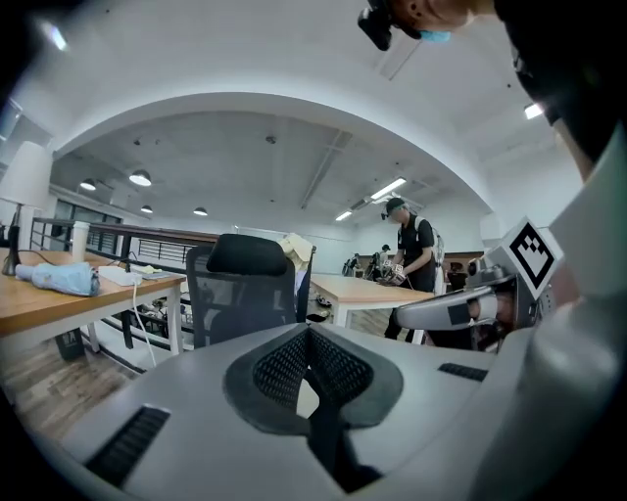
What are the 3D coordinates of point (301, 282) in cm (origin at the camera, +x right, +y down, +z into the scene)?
(-5.3, 17.5, 81.0)

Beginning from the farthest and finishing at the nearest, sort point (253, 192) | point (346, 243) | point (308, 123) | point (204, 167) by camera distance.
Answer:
point (346, 243) → point (253, 192) → point (204, 167) → point (308, 123)

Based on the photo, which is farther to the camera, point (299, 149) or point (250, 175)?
point (250, 175)

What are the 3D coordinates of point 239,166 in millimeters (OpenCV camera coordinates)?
(-1976, -2344, 3566)

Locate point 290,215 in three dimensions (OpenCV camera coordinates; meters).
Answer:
(-0.802, -1.396, 5.741)

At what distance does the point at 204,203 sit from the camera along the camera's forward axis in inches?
195.39

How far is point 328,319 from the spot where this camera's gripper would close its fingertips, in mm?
2401

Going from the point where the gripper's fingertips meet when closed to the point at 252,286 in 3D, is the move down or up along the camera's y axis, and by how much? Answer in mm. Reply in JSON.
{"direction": "down", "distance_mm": 103}

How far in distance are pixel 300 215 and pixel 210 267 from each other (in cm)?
550.7

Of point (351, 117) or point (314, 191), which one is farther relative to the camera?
point (314, 191)

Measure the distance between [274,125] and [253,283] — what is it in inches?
126.14

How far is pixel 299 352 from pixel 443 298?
0.14 meters

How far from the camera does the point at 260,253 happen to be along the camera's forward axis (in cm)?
64.5

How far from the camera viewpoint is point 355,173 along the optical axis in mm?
3697

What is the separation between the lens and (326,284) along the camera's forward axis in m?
1.10

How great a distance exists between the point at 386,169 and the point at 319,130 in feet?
6.49

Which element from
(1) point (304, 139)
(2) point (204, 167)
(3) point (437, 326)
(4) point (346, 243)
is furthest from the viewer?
(4) point (346, 243)

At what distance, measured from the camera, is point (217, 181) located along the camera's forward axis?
161.08 inches

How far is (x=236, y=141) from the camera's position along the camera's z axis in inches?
106.21

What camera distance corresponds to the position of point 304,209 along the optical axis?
583.5 centimetres

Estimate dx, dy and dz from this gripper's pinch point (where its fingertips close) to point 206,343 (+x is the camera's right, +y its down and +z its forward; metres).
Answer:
(-0.370, 0.271, 0.291)

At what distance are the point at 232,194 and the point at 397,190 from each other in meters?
5.38

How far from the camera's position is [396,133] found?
105.1cm

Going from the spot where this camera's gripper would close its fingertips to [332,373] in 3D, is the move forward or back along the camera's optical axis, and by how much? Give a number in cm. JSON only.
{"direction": "back", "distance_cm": 3.7}

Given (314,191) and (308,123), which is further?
(314,191)

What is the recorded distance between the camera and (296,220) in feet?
18.99

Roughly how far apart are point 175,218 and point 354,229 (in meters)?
7.57
